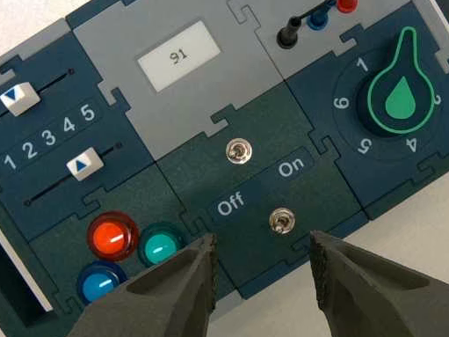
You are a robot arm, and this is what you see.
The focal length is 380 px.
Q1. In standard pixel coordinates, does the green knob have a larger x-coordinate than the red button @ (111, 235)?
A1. yes

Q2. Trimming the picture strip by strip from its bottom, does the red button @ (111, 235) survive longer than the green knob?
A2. no

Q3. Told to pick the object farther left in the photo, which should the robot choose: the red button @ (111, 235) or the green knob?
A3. the red button

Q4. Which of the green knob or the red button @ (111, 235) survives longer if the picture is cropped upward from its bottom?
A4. the green knob

